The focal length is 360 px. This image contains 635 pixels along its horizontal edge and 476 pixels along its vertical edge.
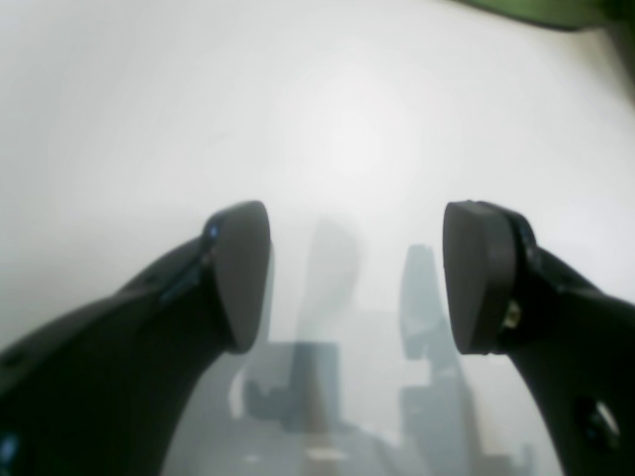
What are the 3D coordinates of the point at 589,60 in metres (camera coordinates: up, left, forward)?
(0.077, -0.117, 0.141)

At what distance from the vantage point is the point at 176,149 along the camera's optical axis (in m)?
0.15

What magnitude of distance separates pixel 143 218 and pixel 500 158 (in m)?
0.14

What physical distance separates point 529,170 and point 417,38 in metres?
0.07

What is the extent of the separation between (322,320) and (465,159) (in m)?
0.09

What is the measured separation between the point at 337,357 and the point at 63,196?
0.399ft

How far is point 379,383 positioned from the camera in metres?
0.14

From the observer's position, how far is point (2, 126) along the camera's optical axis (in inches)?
6.10

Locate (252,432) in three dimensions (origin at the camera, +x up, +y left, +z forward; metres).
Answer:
(-0.072, 0.024, 0.136)

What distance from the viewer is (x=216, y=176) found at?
5.69 inches

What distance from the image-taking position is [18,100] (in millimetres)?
155

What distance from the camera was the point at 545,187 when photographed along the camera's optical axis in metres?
0.14

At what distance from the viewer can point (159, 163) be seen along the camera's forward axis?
148 mm

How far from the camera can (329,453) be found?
13.4cm

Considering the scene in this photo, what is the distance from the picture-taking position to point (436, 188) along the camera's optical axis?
0.14 m

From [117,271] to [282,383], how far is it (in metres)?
0.07

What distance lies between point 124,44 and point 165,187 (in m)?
0.06

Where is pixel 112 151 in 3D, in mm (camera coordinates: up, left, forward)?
(34, 78, 150)
